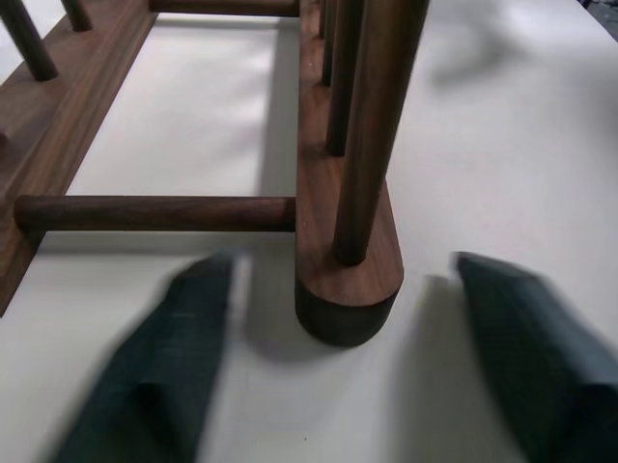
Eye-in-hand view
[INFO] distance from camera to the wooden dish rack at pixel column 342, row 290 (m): 0.078
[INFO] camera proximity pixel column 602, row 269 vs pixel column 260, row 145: pixel column 602, row 269
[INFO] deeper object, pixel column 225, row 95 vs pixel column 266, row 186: pixel column 225, row 95
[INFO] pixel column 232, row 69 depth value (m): 0.167
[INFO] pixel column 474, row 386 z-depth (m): 0.082
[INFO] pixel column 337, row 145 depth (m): 0.102
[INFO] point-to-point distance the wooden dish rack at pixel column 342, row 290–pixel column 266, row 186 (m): 0.053
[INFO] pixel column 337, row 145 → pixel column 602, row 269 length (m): 0.078
